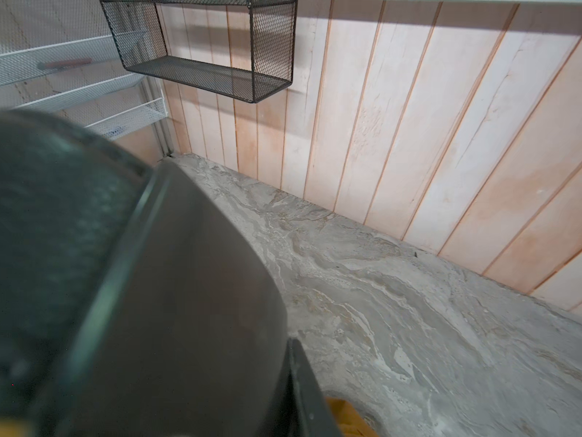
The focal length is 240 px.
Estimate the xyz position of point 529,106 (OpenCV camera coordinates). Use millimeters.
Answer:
(295, -131, 337)

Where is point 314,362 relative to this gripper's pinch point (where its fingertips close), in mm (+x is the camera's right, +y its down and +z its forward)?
(41, 140, 257)

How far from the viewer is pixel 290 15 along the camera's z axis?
0.36 meters

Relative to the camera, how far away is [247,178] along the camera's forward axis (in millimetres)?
654

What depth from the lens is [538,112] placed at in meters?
0.34

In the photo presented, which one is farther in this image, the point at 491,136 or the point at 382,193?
the point at 382,193

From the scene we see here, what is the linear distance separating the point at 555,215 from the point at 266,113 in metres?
0.49

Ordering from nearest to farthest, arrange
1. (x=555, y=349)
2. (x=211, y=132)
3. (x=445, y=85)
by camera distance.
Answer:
(x=445, y=85), (x=555, y=349), (x=211, y=132)

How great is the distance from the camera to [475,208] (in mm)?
428

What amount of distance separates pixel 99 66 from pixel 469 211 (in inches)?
31.16

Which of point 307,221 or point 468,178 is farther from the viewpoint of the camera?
point 307,221

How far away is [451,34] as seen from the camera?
0.33 meters

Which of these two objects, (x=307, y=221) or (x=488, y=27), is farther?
(x=307, y=221)

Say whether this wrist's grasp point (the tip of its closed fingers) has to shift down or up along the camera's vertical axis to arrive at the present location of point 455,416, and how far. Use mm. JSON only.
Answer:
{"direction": "down", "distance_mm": 176}

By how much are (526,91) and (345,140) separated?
23.6 centimetres

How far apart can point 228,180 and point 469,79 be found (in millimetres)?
509

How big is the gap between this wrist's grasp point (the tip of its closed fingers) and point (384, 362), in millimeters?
329

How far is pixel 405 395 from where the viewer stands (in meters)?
0.34

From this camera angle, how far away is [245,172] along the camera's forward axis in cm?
65.8

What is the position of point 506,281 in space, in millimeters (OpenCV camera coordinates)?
(364, 99, 460)

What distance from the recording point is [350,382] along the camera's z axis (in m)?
0.34

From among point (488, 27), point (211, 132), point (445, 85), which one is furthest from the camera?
point (211, 132)

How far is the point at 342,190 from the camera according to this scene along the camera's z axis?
21.33 inches

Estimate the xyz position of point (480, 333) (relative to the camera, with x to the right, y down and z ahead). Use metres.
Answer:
(0.279, 0.159, 0.398)

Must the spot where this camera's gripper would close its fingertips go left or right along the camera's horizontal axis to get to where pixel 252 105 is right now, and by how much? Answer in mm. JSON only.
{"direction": "left", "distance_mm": 79}

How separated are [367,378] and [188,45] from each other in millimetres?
676

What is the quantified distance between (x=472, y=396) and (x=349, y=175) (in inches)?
14.14
